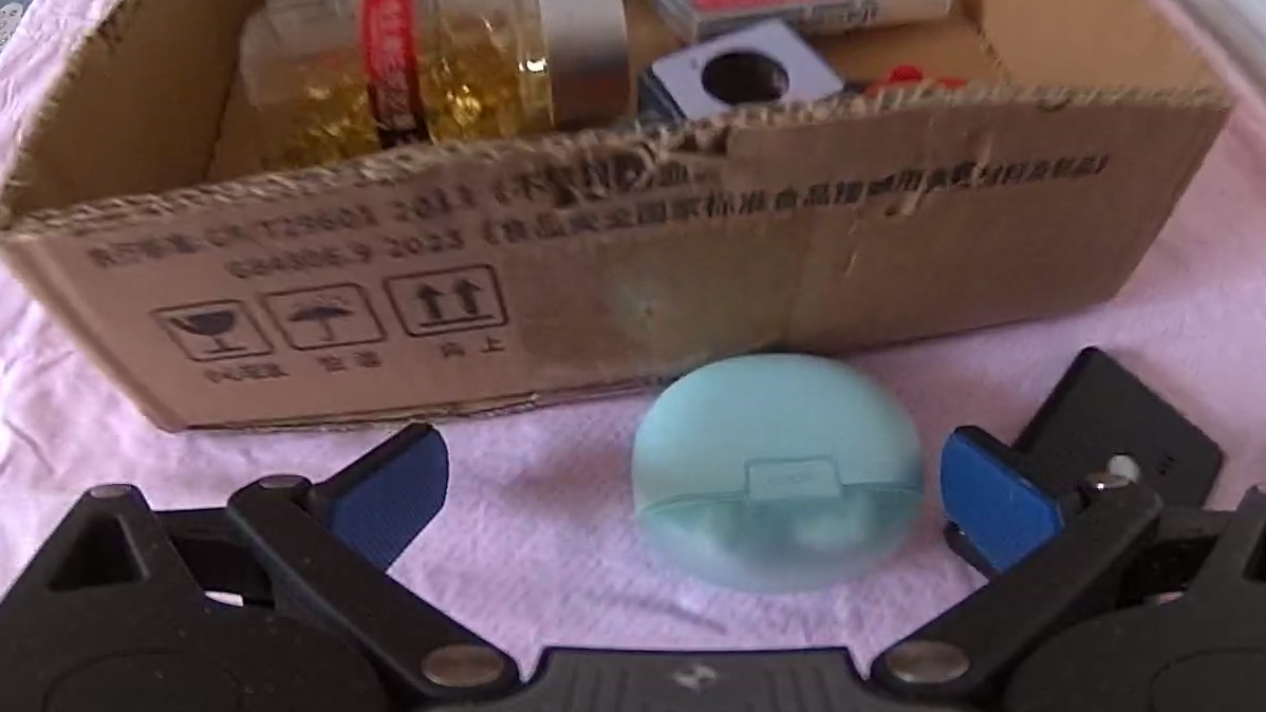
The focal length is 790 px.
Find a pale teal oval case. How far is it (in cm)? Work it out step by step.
Position in the image: (777, 469)
Opposite edges: (633, 473), (922, 473)
Size in the image = 922 − 633 = 289 px
True size ≈ 5.6 cm
Distance = focal length × true size / size in the image = 790 × 5.6 / 289 = 15.3 cm
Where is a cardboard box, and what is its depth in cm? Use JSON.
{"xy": [547, 268], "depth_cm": 13.3}
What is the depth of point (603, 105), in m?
0.181
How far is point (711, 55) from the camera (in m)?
0.154
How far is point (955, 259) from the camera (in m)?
0.153
